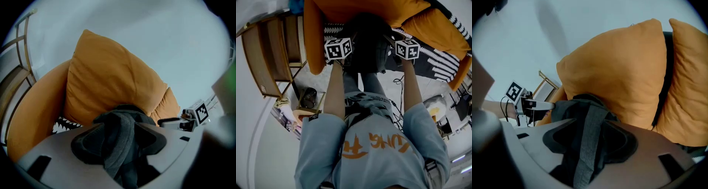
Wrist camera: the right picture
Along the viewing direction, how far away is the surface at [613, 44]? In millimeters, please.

100 millimeters

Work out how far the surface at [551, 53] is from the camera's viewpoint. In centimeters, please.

41.6 centimeters

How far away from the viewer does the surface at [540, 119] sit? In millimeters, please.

178 millimeters

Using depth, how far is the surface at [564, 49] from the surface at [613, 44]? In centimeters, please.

40.9 centimeters

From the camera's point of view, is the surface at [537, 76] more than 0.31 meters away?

yes

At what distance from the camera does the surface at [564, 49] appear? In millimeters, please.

341 millimeters

